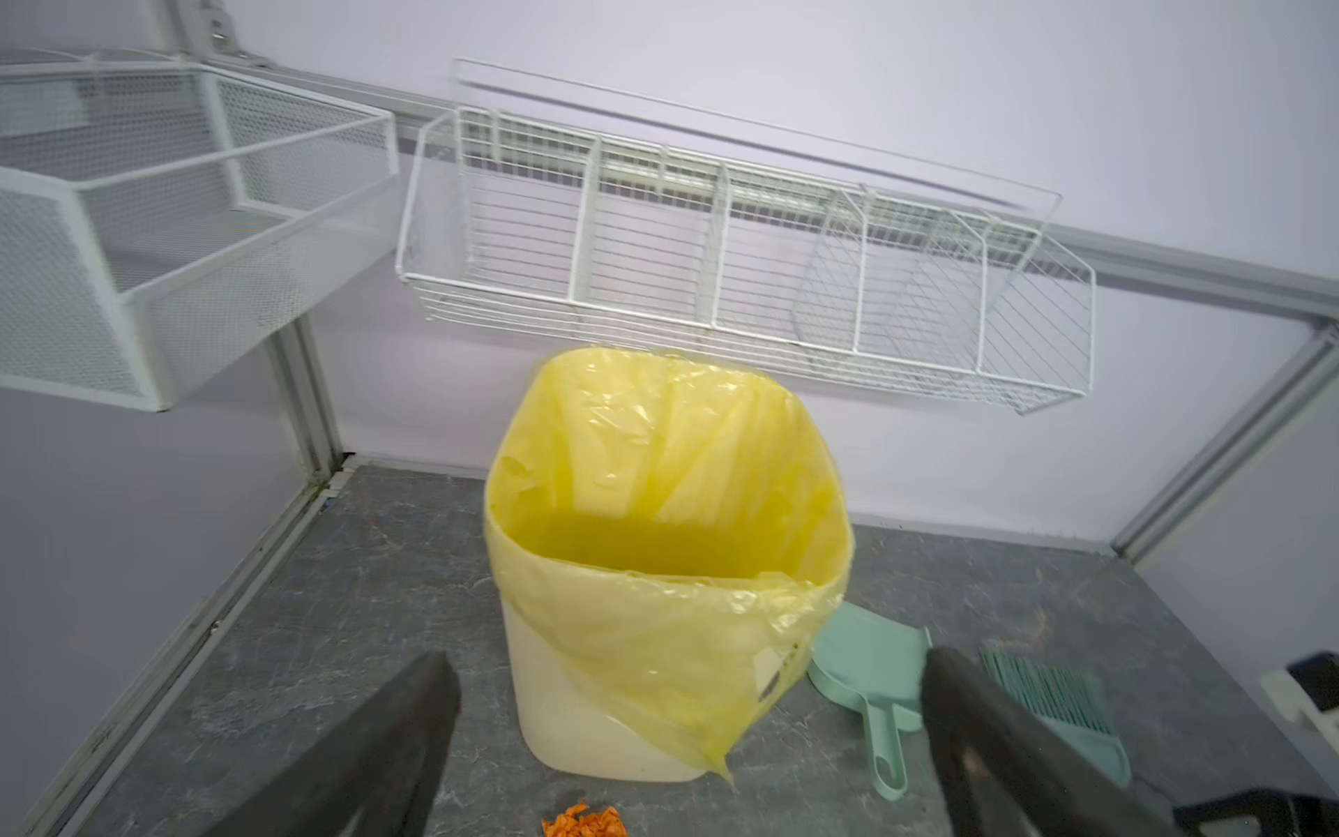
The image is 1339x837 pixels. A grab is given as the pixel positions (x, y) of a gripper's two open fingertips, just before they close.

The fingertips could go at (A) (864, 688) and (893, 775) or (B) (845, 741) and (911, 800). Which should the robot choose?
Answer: B

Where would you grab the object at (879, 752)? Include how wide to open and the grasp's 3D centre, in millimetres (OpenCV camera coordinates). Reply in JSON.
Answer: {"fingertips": [[844, 722], [909, 769]], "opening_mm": 62, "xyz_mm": [182, 287, 435]}

